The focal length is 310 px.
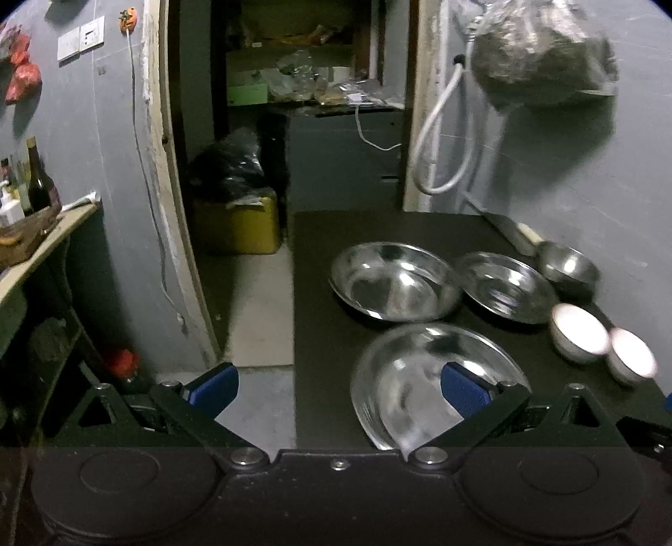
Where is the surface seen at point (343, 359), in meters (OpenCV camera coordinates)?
(0.005, 0.072, 0.319)

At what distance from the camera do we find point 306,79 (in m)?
1.588

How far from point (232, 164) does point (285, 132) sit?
339 millimetres

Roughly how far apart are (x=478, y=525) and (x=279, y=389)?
3.868 feet

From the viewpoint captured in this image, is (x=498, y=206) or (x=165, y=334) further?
(x=165, y=334)

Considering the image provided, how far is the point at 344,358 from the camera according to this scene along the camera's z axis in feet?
1.047

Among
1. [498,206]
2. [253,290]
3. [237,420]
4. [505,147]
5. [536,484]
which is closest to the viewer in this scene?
[536,484]

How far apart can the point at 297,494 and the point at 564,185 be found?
0.645m

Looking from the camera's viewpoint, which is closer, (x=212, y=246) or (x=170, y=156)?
(x=170, y=156)

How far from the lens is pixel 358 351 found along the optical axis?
1.076 feet

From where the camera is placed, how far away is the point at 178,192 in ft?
2.668

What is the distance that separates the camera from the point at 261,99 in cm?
153.6

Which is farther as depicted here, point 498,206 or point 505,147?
point 498,206

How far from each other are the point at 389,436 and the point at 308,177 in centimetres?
110.1

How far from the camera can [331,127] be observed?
106.0 cm

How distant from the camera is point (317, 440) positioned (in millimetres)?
245

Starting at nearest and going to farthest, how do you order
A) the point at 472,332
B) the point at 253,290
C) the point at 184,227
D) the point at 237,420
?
the point at 472,332, the point at 184,227, the point at 237,420, the point at 253,290

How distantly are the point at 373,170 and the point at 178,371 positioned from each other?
1.147 meters

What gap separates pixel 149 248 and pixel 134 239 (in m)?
0.058

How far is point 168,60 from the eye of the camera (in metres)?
0.589

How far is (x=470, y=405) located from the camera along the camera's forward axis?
0.108 m

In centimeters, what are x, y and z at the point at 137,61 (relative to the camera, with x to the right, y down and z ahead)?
(-51.8, -58.7, 52.0)

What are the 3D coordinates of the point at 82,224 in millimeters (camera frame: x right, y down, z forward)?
(-797, -204, 720)
